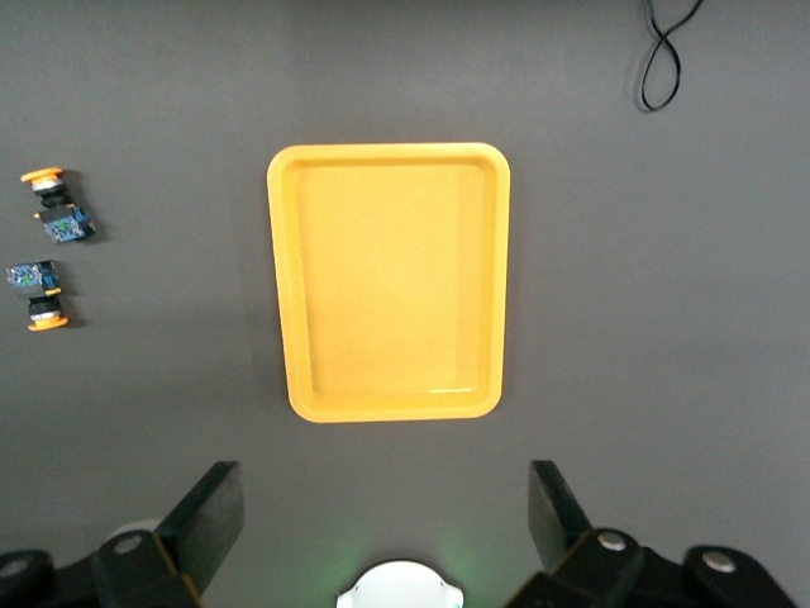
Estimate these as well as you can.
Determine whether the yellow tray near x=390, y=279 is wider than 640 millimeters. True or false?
false

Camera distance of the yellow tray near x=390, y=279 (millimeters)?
approximately 597 millimeters

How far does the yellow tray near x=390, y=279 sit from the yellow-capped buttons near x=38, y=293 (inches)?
approximately 16 inches

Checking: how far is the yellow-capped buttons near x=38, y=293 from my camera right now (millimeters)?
approximately 563 millimeters

